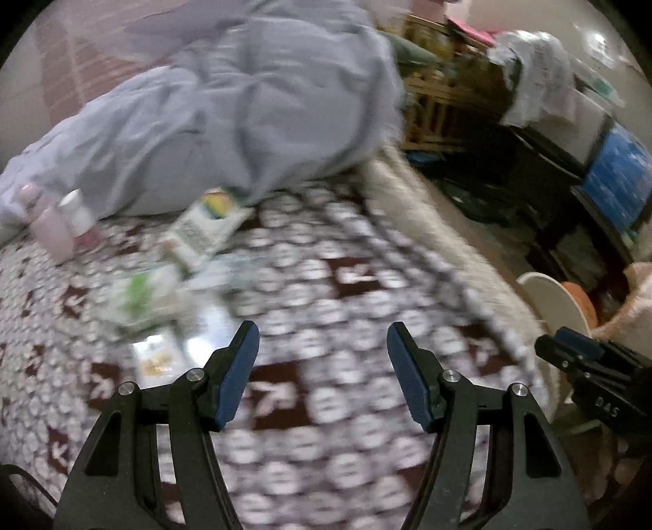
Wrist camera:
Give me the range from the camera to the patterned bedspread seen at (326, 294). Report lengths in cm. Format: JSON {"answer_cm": 24.3}
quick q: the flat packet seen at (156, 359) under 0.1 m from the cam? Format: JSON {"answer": false}
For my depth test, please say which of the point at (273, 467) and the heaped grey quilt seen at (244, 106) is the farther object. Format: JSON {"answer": "heaped grey quilt seen at (244, 106)"}
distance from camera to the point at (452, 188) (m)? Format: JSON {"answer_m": 1.134}
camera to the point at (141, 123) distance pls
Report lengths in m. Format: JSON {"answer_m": 0.234}
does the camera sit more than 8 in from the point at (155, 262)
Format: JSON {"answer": true}
